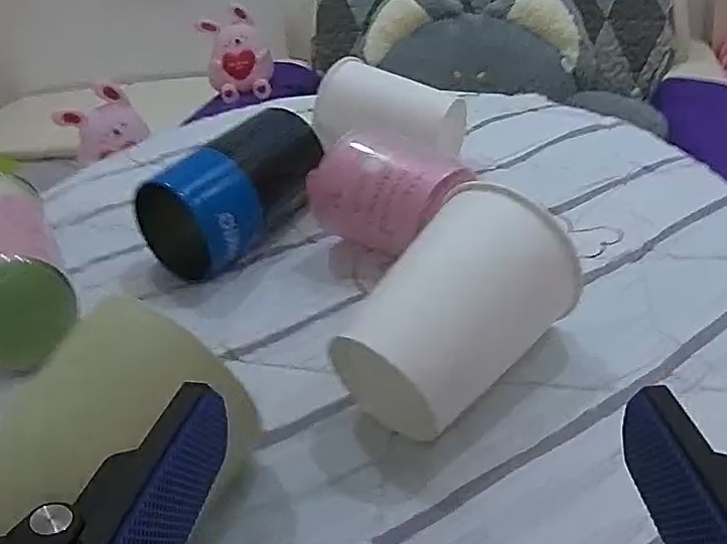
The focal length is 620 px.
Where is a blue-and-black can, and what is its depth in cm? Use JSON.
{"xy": [211, 203], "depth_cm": 30.6}
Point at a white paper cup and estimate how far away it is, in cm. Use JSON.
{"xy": [491, 272], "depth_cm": 22.6}
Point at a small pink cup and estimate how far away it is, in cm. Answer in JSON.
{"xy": [380, 185], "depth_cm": 30.5}
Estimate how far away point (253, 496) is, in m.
0.209
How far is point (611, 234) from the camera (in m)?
0.335
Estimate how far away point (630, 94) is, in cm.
101.6
